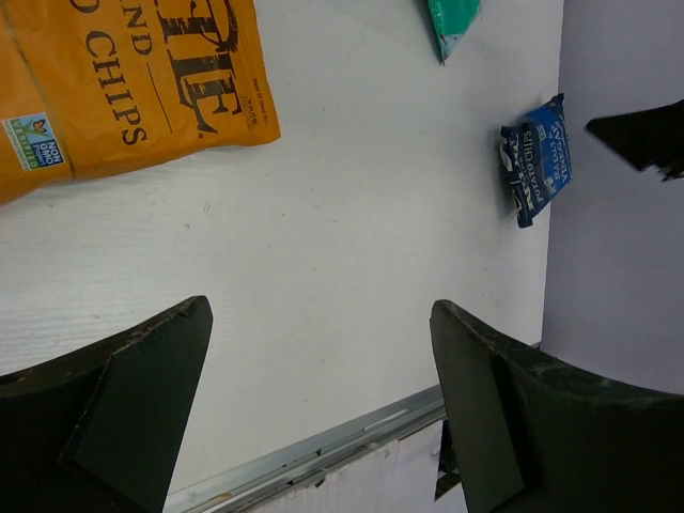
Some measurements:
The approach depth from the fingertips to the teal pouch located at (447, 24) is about 16 inches.
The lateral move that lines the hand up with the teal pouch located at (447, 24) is 5 inches right.
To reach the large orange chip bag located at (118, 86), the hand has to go left.
